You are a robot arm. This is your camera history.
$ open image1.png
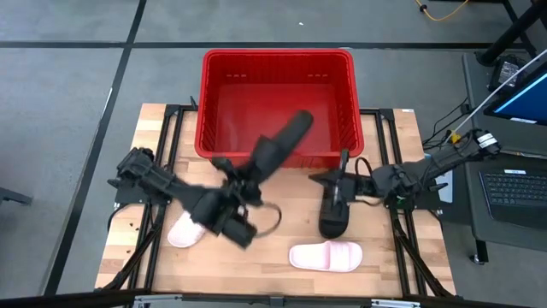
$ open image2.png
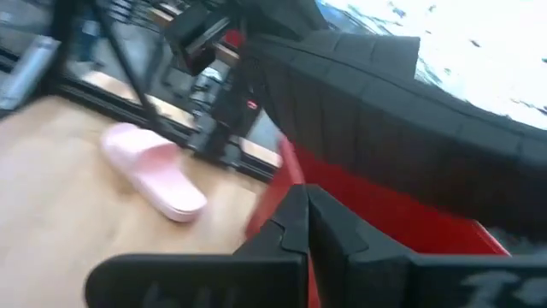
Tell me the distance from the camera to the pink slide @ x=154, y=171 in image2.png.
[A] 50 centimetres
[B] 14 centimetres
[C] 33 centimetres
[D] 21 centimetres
A
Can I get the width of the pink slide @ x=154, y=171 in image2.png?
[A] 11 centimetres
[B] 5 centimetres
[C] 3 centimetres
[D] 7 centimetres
A
